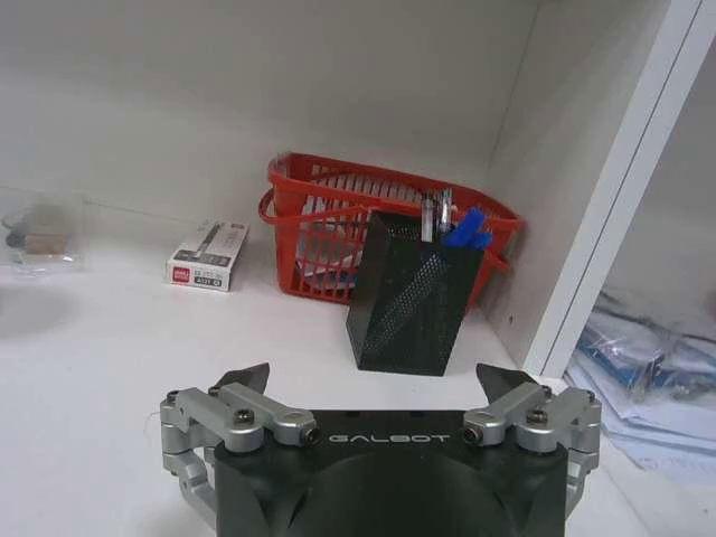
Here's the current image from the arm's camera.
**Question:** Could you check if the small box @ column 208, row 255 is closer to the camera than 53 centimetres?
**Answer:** yep

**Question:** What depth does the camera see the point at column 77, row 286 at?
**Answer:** It's about 36.7 centimetres away.

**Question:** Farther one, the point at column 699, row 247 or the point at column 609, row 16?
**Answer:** the point at column 699, row 247

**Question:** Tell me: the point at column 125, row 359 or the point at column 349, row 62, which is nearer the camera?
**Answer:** The point at column 125, row 359 is closer to the camera.

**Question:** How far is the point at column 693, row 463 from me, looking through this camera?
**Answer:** Roughly 30.8 centimetres from the viewpoint.

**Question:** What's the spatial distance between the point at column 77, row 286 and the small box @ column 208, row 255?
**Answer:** About 11.2 centimetres, straight-line.

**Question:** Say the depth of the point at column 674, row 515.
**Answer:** Close to 26.2 centimetres.

